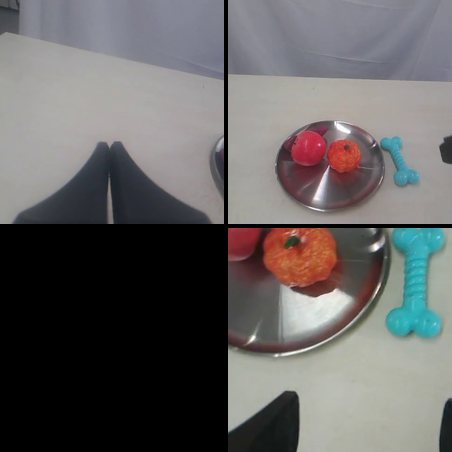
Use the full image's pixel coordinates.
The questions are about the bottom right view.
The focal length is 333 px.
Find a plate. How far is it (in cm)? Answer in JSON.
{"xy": [235, 322], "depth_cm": 39.9}
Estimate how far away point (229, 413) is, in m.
0.38
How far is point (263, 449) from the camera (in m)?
0.08
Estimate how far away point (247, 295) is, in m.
0.41
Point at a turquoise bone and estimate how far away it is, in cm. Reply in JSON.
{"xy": [415, 278], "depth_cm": 37.2}
